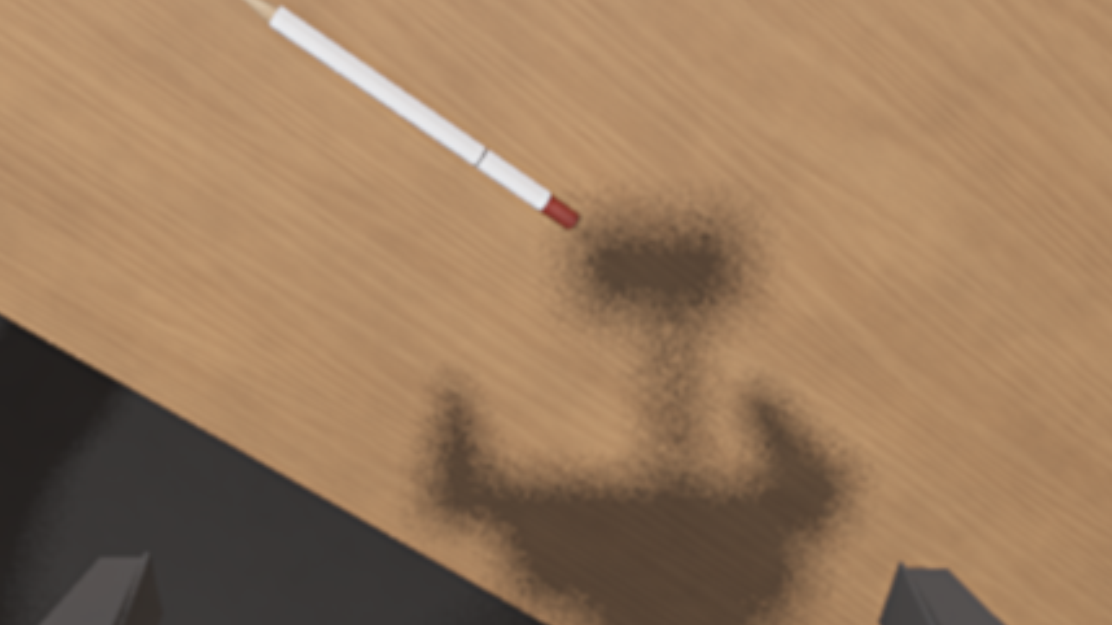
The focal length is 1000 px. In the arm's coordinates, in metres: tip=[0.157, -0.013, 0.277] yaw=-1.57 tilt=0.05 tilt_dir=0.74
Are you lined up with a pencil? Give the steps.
Pencil: pixel (413, 110)
Going straight down, the gripper lands at: (515, 83)
Offset right in the picture ≈ -0.036 m
Offset up in the picture ≈ -0.008 m
Picture right, in the arm's axes = (cos(yaw), sin(yaw)) = (cos(-1.57), sin(-1.57)) = (0.001, -1.000)
Picture up, in the arm's axes = (-sin(yaw), cos(yaw)) = (1.000, 0.001)
Move = offset right × picture right + offset up × picture up = -0.036 × (0.001, -1.000) + (-0.008) × (1.000, 0.001) = (-0.008, 0.036) m
Goal = tip + move = (0.157, -0.013) + (-0.008, 0.036) = (0.149, 0.023) m
Length of the move = √((-0.008)² + 0.036²) = 0.037 m
Lined up (within 0.02 m)? 0.037 ≥ 0.02, so no
